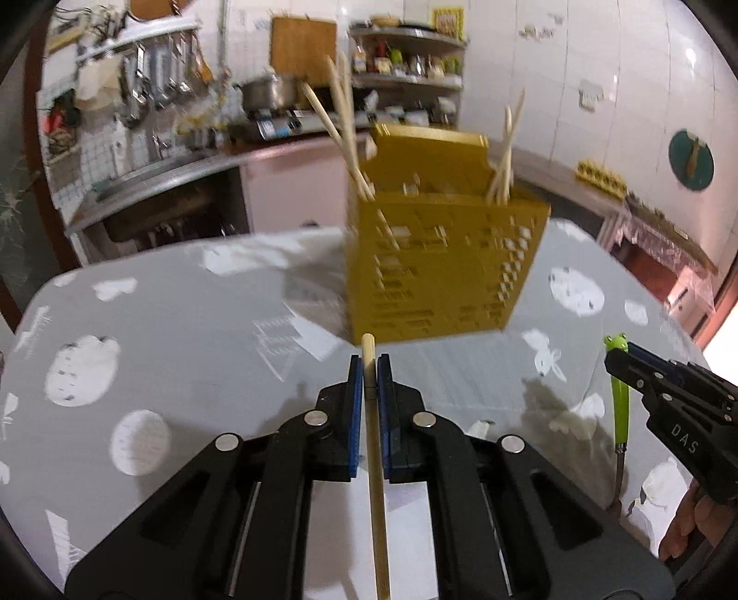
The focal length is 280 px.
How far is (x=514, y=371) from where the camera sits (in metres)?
0.22

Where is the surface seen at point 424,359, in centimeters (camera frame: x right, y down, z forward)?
(4.6, 5.4, 23.0)

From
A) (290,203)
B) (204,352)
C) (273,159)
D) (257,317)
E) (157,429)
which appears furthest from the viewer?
(290,203)

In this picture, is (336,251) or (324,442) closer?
(324,442)

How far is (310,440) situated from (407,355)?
0.17 meters

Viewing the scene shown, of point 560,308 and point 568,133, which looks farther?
point 568,133

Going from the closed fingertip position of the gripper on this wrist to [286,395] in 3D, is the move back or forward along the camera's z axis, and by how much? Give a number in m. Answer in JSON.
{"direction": "forward", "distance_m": 0.064}

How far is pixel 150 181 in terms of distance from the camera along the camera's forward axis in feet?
2.09

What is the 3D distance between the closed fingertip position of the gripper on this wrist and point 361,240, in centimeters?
8.2

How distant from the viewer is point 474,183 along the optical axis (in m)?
0.24

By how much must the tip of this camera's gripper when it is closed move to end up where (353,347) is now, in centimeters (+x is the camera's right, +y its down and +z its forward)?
(-1.3, 1.0, 10.5)

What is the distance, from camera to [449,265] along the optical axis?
199 mm

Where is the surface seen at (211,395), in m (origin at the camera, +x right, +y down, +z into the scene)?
(-0.120, 0.078, 0.184)

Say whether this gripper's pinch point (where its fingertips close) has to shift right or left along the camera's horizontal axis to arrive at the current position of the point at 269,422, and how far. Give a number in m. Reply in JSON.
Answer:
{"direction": "left", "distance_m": 0.070}

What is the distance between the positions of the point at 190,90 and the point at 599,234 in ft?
6.08

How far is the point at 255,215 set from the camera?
96.6 cm

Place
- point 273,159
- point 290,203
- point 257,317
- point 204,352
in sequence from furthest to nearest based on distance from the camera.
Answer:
point 290,203
point 273,159
point 257,317
point 204,352

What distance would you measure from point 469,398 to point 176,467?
223 mm

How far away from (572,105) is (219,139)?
6.132 ft

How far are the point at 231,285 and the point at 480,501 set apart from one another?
29.3 centimetres

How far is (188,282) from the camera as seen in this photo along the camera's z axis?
277 mm

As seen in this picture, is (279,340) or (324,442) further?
(279,340)

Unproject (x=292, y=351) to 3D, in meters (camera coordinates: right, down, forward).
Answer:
(-0.062, 0.047, 0.225)

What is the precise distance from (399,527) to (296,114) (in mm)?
1288

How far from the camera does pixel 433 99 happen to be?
1.58 metres

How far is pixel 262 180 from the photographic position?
0.91 m

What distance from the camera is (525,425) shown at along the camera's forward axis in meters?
0.18
